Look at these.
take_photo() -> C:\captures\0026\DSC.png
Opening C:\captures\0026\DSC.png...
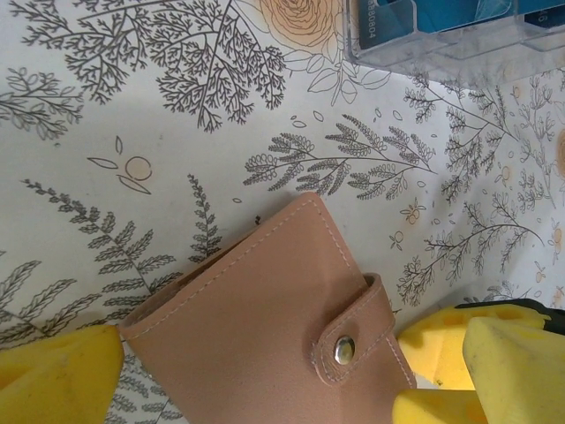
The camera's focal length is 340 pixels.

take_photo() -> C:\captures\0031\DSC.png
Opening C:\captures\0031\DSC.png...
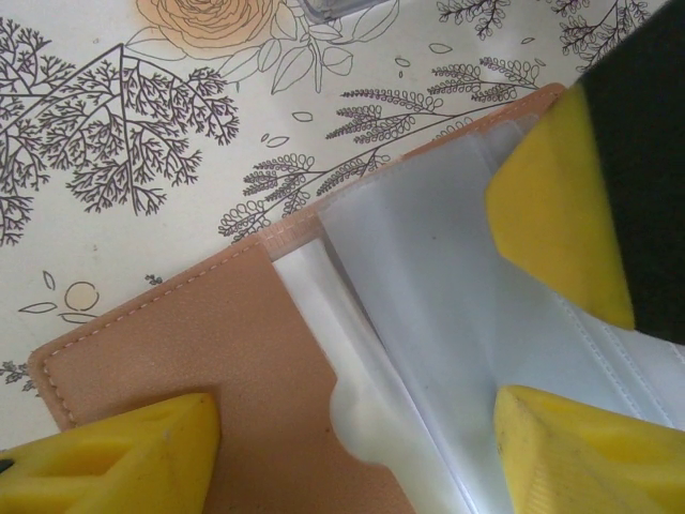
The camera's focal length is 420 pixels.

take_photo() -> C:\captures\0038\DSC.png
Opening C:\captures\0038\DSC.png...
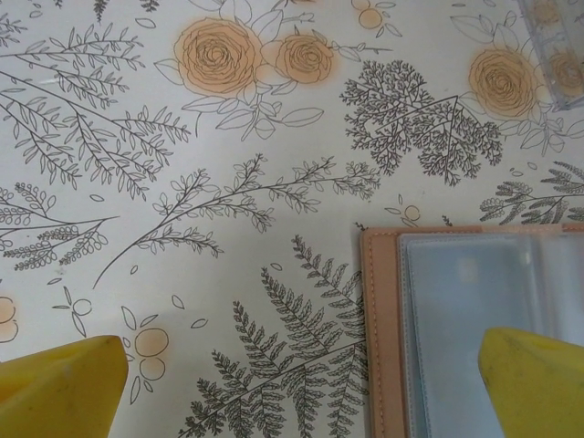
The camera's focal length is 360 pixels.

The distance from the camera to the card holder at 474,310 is 16.2 cm.
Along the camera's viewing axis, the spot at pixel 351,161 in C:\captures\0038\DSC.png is 16.6 cm out.
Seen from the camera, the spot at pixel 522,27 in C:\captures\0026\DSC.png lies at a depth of 12.9 cm.
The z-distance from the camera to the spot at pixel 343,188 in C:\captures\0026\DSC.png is 14.7 cm.
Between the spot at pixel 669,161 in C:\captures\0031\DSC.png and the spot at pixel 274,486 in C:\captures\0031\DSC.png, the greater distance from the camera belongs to the spot at pixel 274,486 in C:\captures\0031\DSC.png.
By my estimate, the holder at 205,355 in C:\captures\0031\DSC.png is 10.0 cm from the camera.
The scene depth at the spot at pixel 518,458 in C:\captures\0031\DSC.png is 8.1 cm.
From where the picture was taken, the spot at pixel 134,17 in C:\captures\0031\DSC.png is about 11.3 cm away.
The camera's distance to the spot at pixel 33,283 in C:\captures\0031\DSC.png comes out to 9.8 cm.
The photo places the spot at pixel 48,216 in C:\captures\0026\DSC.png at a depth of 9.2 cm.
